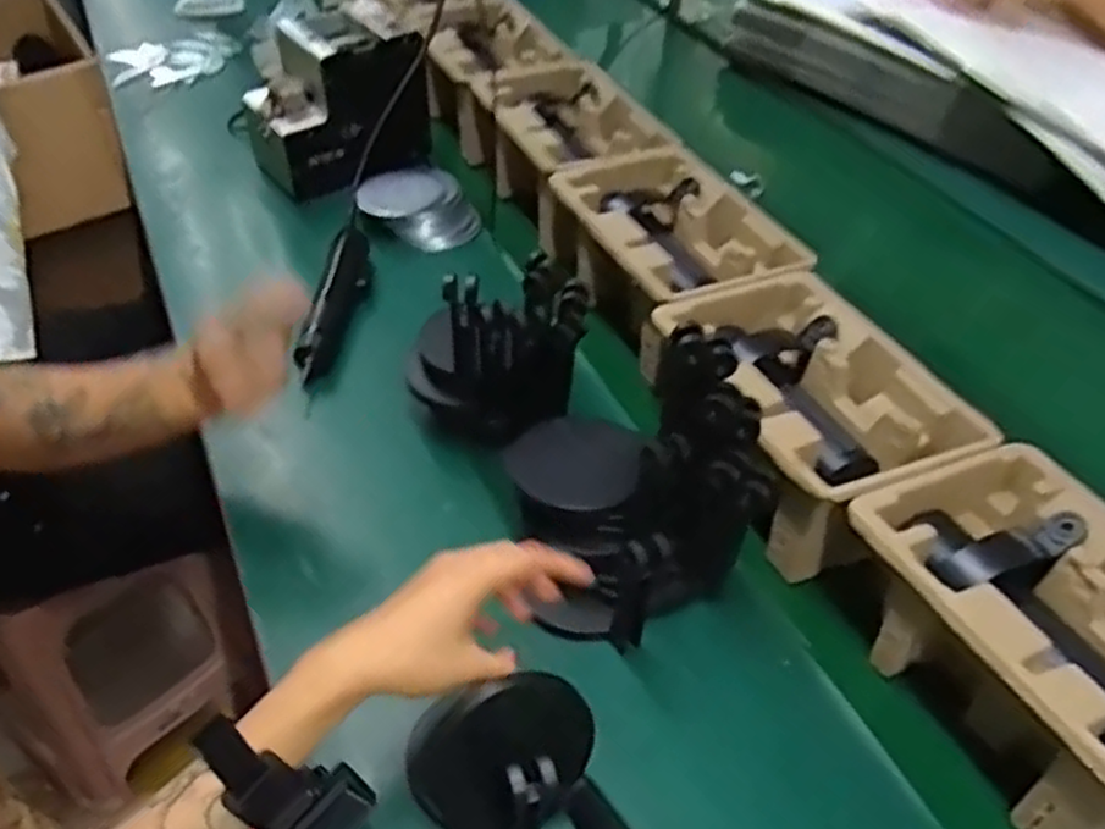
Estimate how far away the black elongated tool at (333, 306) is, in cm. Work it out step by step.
Edge pixels: (363, 231), (305, 389)
Actual size parallel to the image plane: about 16.4 cm
Size in the image = sqrt((363 - 305)^2 + (389 - 231)^2) = 168 px
Focal length: about 890 px
Distance = focal length * actual size / size in the image = 890 * 16.4 / 168 = 86.9 cm
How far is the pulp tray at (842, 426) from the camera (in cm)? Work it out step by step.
Edge pixels: (656, 309), (861, 557)
Actual size parallel to the image plane: about 24.6 cm
Size in the image = sqrt((861 - 656)^2 + (557 - 309)^2) = 322 px
Distance = focal length * actual size / size in the image = 890 * 24.6 / 322 = 68.0 cm
